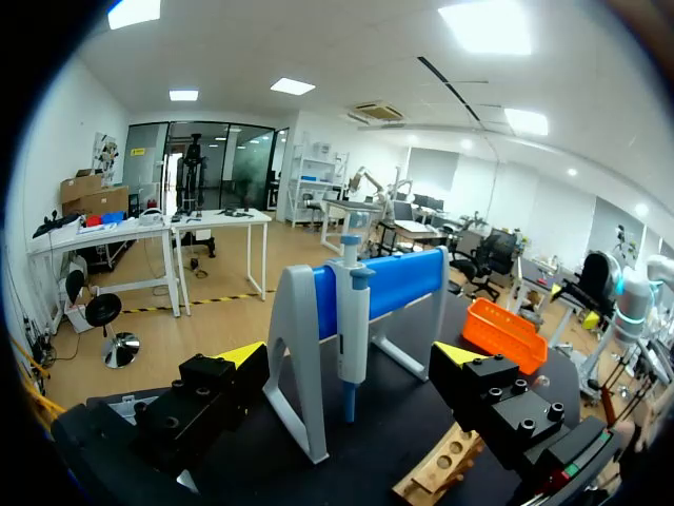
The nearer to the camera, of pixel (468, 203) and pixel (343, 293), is pixel (343, 293).
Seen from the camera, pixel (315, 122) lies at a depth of 416 centimeters.
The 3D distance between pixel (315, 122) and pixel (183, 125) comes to 320 centimeters.
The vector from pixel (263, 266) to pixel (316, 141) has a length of 373 centimeters.
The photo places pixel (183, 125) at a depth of 337 centimeters.
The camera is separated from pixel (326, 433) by 28 centimeters.
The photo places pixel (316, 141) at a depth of 435 centimeters.
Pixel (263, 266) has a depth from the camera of 177 centimeters.
